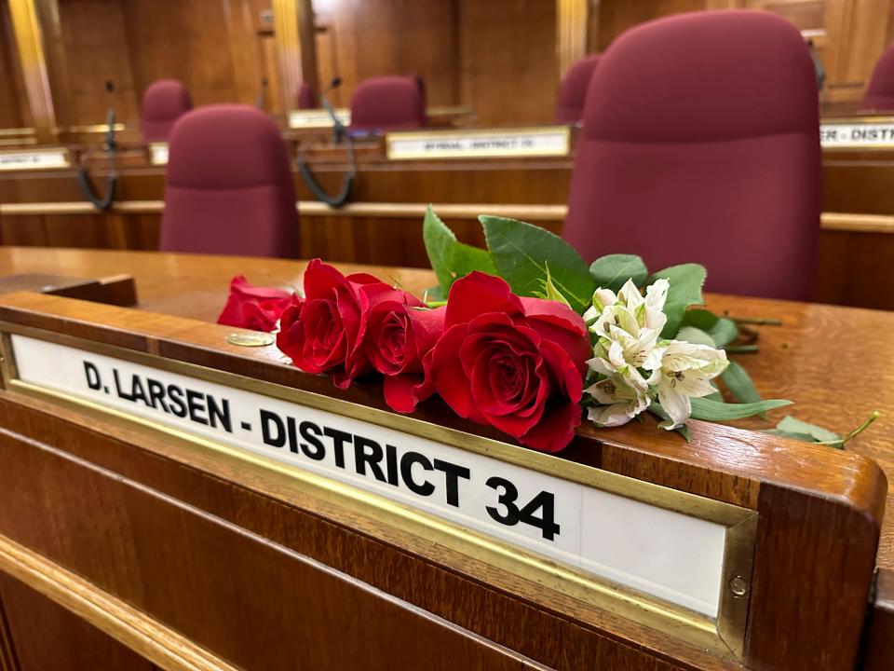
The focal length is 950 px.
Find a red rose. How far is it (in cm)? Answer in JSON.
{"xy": [512, 362], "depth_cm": 48.6}
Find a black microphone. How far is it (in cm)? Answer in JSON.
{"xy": [110, 118], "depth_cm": 284.6}
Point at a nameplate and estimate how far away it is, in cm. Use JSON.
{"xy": [479, 143], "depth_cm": 208.0}
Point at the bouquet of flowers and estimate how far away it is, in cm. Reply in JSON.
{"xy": [521, 338], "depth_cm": 48.2}
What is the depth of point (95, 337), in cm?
69.4
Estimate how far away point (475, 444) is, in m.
0.529
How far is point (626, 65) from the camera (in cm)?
108.4
